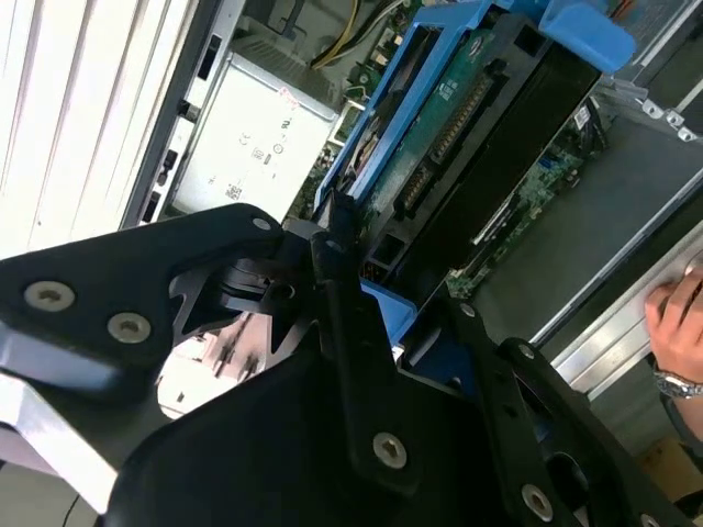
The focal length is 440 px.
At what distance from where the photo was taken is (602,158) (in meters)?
0.421

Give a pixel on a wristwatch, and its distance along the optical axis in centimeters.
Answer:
(680, 384), 57.4 centimeters

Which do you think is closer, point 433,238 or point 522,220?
point 433,238

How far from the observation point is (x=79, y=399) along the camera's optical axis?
6.6cm

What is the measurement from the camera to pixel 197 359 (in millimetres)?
579

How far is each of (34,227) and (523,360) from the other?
1.861ft

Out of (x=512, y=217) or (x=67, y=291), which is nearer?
(x=67, y=291)

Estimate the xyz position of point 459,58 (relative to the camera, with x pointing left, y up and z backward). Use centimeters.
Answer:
(-3.2, 5.9, -12.7)

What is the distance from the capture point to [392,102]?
0.174 m

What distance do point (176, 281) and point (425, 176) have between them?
0.231 ft

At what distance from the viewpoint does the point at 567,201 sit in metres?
0.443

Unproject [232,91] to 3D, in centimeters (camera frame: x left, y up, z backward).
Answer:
(7.5, 10.8, -27.8)

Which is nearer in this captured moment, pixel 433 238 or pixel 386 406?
pixel 386 406

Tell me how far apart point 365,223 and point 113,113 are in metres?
0.406

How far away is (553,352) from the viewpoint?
0.369 metres

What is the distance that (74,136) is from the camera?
448 mm

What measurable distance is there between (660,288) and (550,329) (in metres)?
0.290

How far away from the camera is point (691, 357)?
53.6 cm
